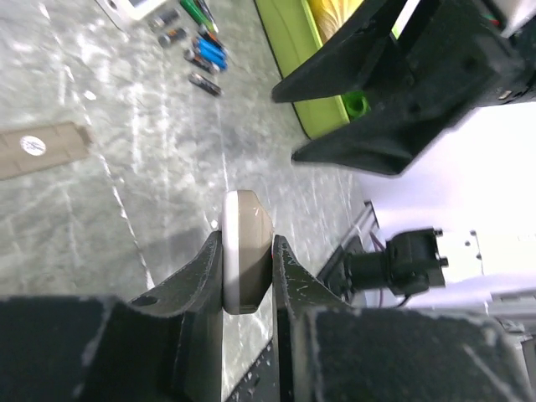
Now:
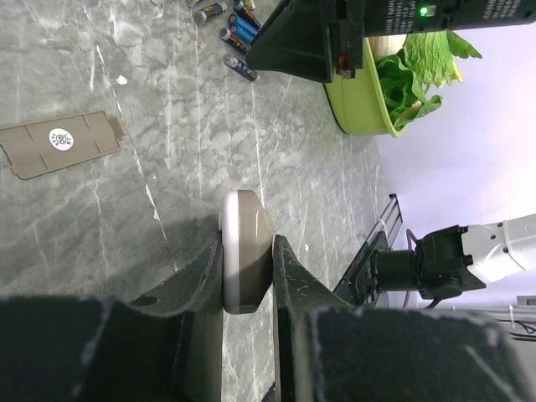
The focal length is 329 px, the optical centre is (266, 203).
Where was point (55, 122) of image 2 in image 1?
[28, 131]
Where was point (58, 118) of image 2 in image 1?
[30, 128]
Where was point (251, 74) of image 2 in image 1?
[215, 89]
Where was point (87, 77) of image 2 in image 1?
[58, 93]
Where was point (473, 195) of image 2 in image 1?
[442, 198]
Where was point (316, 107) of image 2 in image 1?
[283, 119]
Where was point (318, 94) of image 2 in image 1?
[285, 107]
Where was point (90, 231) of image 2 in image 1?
[61, 226]
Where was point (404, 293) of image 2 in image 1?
[378, 292]
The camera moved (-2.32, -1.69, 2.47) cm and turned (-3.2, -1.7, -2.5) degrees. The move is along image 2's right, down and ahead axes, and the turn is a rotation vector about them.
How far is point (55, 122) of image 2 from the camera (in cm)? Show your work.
Same point in image 1: (28, 131)
Lens distortion: small
Without the rotation = (28, 131) rotated by (3.2, 1.7, 2.5) degrees = (43, 103)
Disparity in y = 103 − 122 = -19 px
Pixels from centre = 103 − 203 = -100 px
Depth = (focal length × move down − pixels from centre × move ahead) / disparity = (329 × (-1.69) − (-100) × 2.47) / (-19) = (-556.01 − (-247)) / (-19) = -309.01 / (-19) = 16.3 cm
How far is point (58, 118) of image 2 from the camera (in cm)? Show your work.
Same point in image 1: (30, 128)
Lens distortion: small
Without the rotation = (30, 128) rotated by (3.2, 1.7, 2.5) degrees = (45, 100)
Disparity in y = 100 − 118 = -18 px
Pixels from centre = 100 − 203 = -103 px
Depth = (focal length × move down − pixels from centre × move ahead) / disparity = (329 × (-1.69) − (-103) × 2.47) / (-18) = (-556.01 − (-254.41)) / (-18) = -301.6 / (-18) = 16.8 cm
